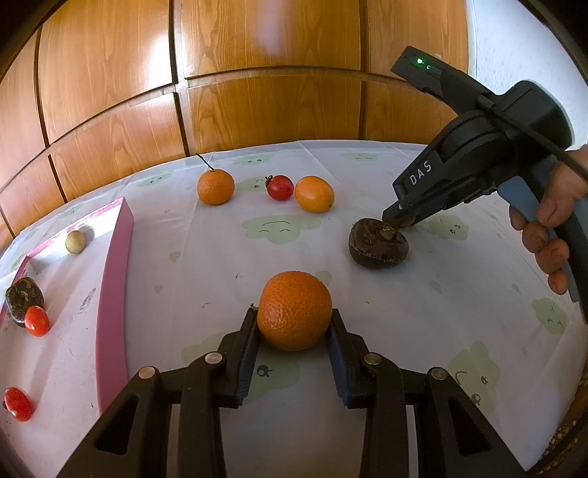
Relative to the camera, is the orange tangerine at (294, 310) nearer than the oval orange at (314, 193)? yes
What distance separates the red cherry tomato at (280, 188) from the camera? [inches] 8.7 in
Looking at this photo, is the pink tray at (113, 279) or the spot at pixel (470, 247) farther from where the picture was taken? the spot at pixel (470, 247)
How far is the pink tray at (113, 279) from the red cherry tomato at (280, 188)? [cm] 17.3 cm
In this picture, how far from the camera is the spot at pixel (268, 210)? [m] 0.216 m
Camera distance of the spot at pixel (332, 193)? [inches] 8.0 in
